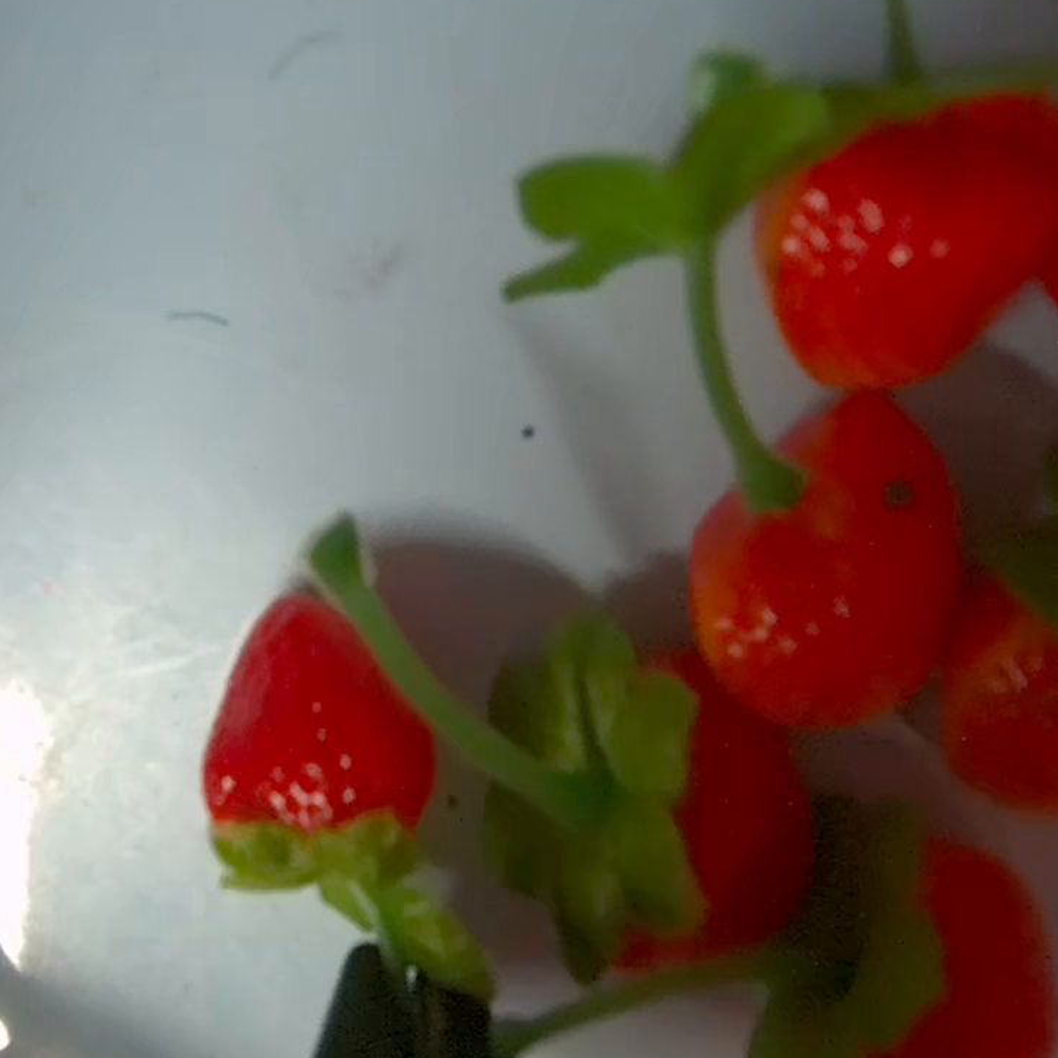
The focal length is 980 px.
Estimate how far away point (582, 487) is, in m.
0.095
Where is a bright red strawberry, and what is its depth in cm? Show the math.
Location: (909, 230)
Endpoints: (868, 131), (987, 328)
Size in pixels = √((987 - 868)² + (328 - 131)²) = 230 px
Actual size ≈ 1.8 cm
Depth = focal length · actual size / size in pixels = 980 · 1.8 / 230 = 7.7 cm
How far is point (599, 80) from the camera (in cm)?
8.9
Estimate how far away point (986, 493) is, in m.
0.089
